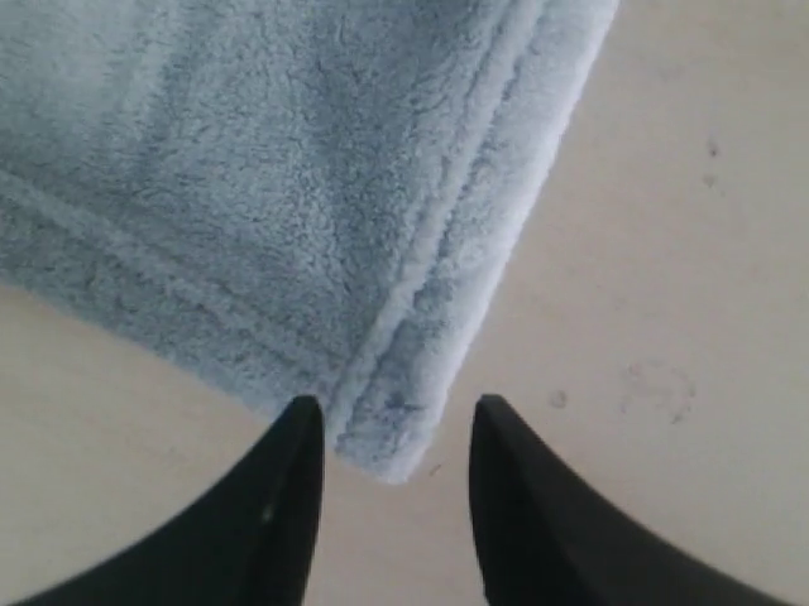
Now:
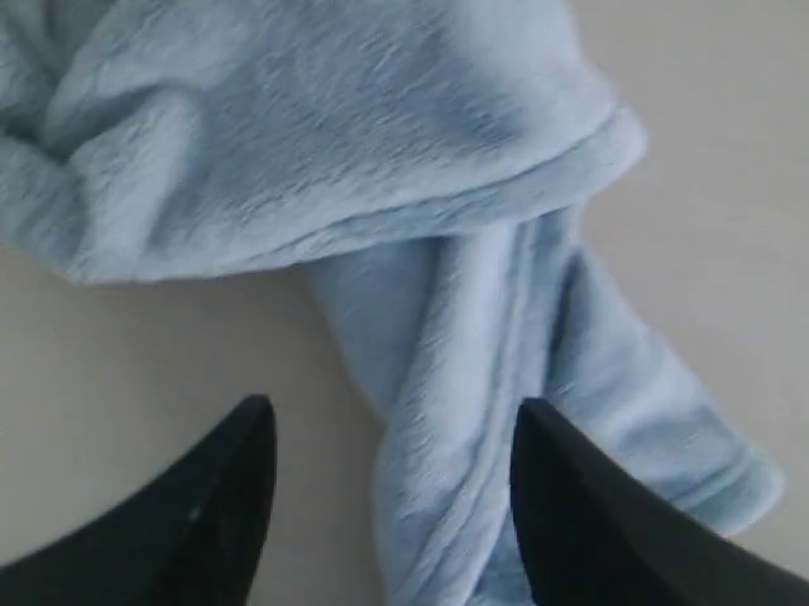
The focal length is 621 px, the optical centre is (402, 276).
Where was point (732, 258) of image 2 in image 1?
out of view
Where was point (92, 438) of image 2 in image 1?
out of view
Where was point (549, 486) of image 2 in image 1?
on the gripper
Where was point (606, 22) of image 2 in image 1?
out of view
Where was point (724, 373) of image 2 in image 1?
out of view
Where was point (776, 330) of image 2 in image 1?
out of view
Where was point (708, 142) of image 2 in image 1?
out of view
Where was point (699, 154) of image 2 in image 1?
out of view
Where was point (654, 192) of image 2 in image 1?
out of view
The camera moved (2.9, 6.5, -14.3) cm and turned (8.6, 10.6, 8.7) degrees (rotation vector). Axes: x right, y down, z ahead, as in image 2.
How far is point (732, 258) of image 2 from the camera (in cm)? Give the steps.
Same point in image 1: out of view, so can't triangulate
Depth by eye ≈ 29.3 cm
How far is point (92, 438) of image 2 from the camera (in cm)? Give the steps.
Same point in image 1: out of view, so can't triangulate
Depth by eye ≈ 27.6 cm
